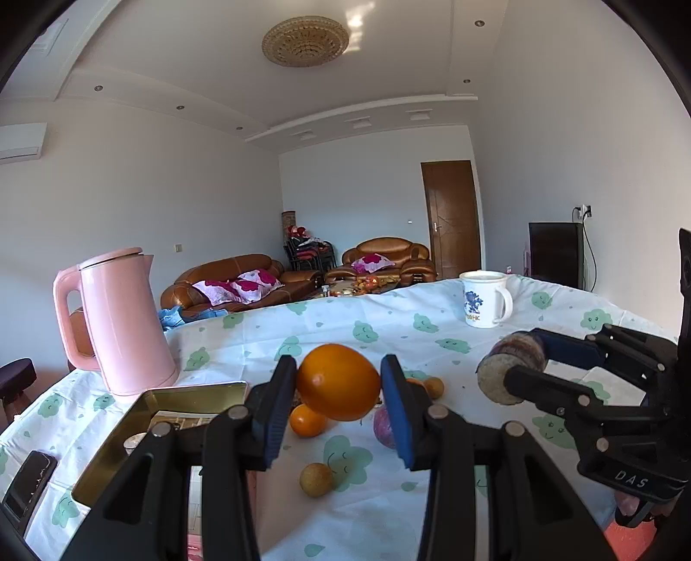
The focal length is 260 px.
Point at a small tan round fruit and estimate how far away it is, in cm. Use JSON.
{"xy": [315, 478], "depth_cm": 16.4}
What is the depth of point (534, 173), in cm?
187.5
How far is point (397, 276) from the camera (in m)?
3.183
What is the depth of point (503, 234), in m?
3.030
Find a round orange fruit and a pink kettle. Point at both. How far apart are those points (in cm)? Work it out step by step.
Round orange fruit: at (339, 384), depth: about 10.5 cm
Pink kettle: at (133, 359), depth: about 29.9 cm
Difference in the image plane: about 31.2 cm
Depth difference = 29.9 - 10.5 = 19.4 cm
Total distance = sqrt(difference in the image plane^2 + depth difference^2) = sqrt(31.2^2 + 19.4^2) = 36.7 cm
